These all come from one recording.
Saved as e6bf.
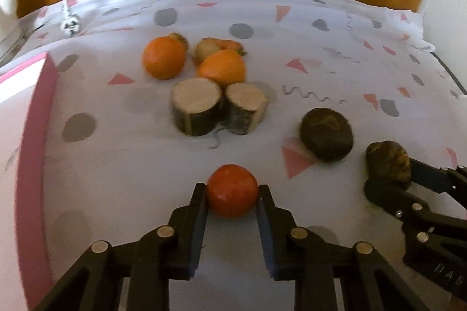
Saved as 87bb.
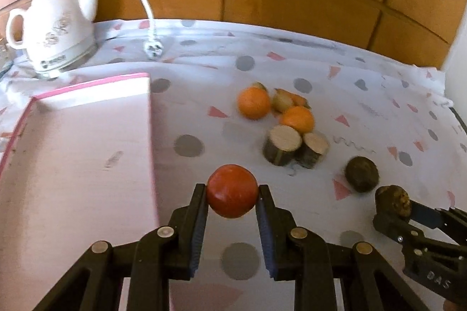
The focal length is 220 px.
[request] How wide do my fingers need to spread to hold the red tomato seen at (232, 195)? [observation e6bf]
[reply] about 0.027 meters
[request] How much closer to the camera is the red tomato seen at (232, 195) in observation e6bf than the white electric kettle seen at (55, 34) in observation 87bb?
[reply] 0.149 meters
